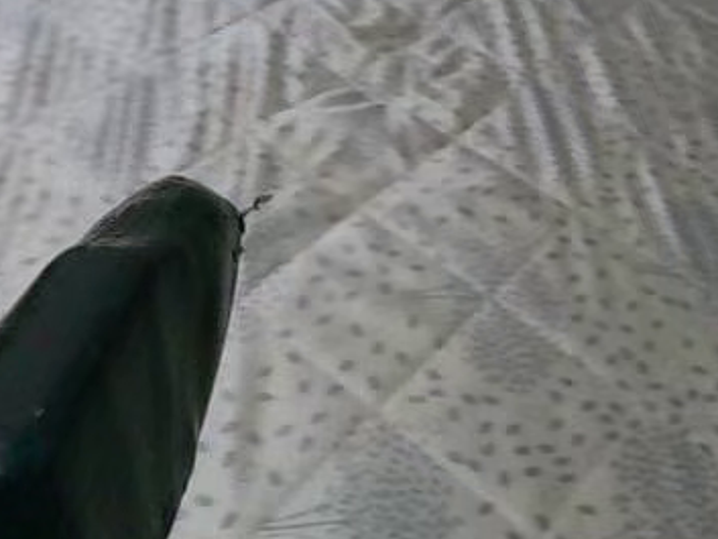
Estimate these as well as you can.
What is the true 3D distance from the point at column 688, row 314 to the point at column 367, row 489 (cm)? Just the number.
21.9
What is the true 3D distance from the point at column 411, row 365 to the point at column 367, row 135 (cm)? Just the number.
17.8
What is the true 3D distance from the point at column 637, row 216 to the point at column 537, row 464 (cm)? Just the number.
19.4
